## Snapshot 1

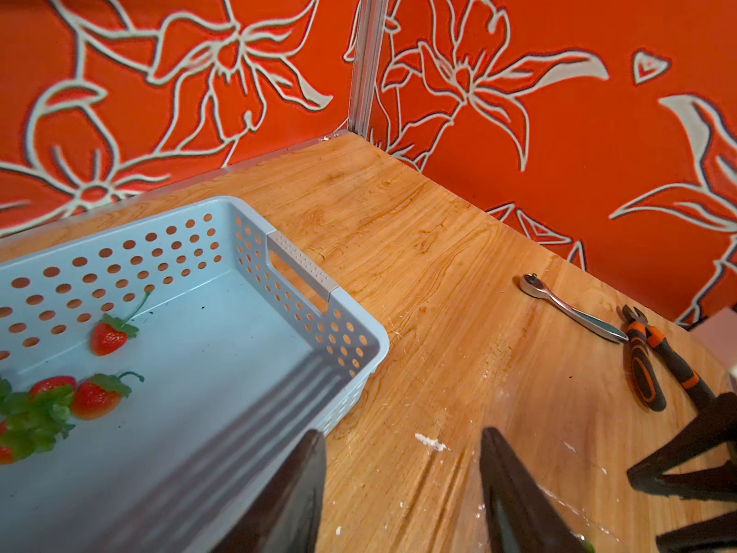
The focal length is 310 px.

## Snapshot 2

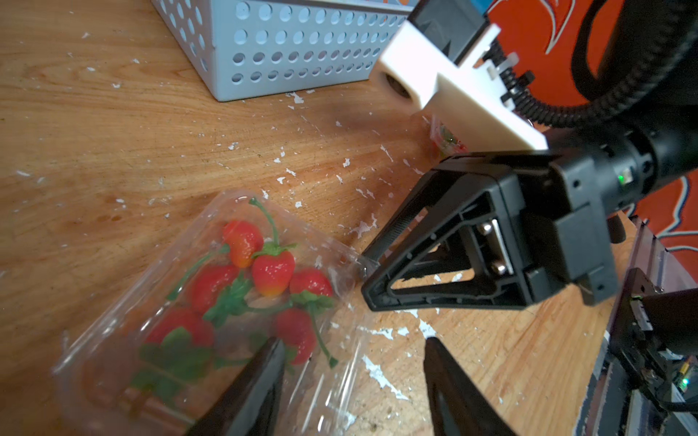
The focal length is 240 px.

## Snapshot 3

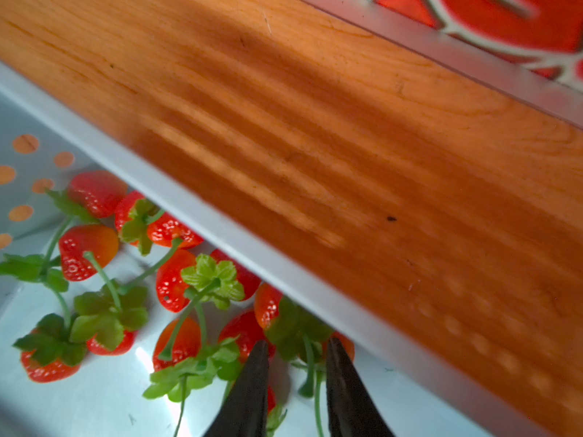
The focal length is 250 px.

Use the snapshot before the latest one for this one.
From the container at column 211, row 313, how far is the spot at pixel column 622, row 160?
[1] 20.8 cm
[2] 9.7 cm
[1] 20.8 cm
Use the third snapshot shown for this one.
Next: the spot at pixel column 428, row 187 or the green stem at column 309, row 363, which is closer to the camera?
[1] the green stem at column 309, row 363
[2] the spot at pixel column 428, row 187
[1] the green stem at column 309, row 363
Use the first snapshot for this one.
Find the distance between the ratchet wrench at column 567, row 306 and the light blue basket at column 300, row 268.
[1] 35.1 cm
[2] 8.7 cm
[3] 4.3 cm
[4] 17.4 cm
[1] 35.1 cm
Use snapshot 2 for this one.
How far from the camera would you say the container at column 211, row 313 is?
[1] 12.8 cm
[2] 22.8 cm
[1] 12.8 cm
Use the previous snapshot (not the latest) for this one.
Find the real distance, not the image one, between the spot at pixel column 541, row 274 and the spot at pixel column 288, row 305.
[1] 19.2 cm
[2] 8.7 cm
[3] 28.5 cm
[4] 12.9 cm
[4] 12.9 cm
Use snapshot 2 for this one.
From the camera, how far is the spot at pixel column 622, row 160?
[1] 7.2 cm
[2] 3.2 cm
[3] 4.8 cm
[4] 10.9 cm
[4] 10.9 cm
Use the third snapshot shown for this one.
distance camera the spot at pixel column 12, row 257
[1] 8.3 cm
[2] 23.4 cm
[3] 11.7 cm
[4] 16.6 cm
[3] 11.7 cm
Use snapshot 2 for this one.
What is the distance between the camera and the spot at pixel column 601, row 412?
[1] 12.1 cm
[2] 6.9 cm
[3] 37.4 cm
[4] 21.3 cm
[4] 21.3 cm
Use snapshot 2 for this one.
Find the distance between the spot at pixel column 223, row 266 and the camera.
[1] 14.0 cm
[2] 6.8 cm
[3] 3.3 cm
[1] 14.0 cm
